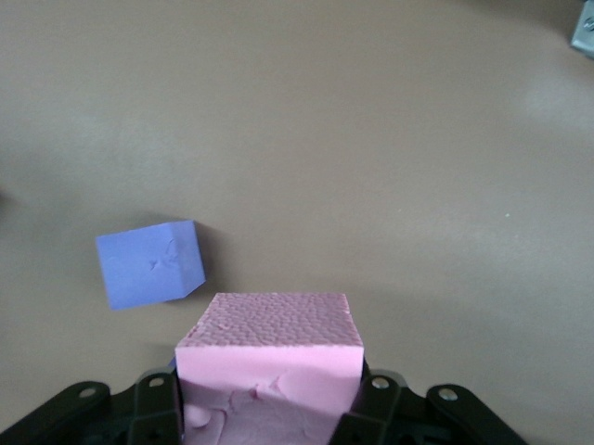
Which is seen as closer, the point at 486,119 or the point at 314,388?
the point at 314,388

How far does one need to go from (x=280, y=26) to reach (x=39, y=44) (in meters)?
0.220

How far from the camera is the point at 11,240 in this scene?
1.102 ft

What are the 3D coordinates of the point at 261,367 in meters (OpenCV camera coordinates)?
(-0.012, 0.044, 0.111)

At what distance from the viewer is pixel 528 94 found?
0.328 metres

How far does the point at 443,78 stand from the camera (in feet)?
1.073

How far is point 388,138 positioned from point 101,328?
324 mm

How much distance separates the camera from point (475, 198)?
13.13 inches

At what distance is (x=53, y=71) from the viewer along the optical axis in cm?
32.7

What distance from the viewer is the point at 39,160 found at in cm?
33.2

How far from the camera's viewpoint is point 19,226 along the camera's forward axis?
0.335 m

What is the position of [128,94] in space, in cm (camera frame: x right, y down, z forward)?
(-15.7, -12.2, 32.8)

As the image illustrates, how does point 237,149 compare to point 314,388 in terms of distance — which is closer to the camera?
point 314,388

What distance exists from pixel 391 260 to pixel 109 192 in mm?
270

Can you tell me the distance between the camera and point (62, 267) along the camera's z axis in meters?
0.338

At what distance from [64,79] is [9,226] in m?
0.147
